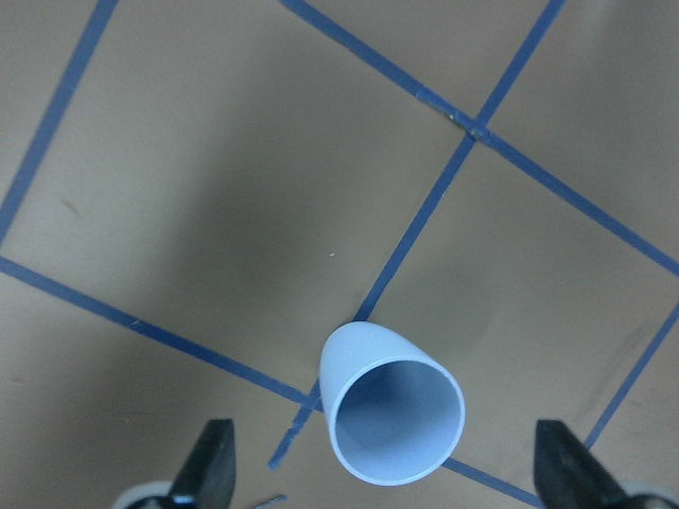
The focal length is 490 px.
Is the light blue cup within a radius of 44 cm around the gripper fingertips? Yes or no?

Yes

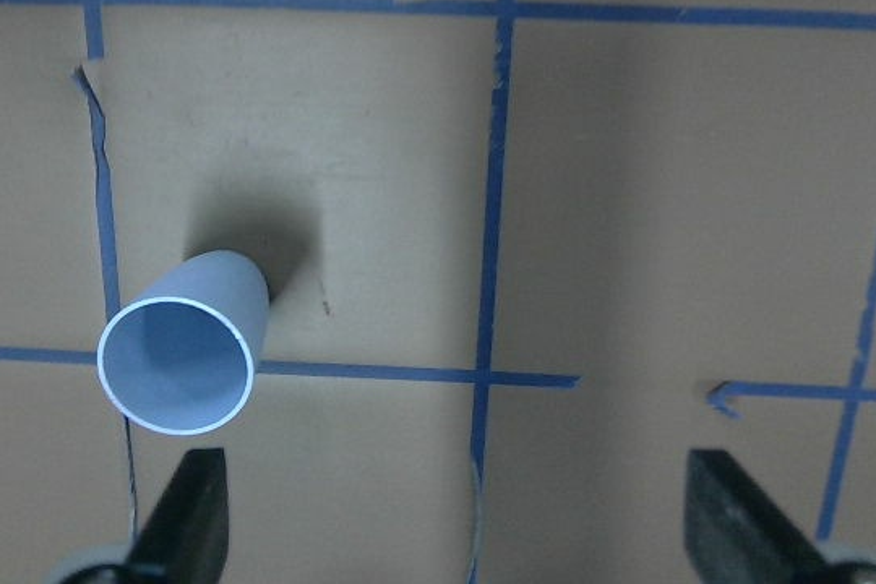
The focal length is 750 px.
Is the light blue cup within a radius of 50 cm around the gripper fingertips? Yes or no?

Yes

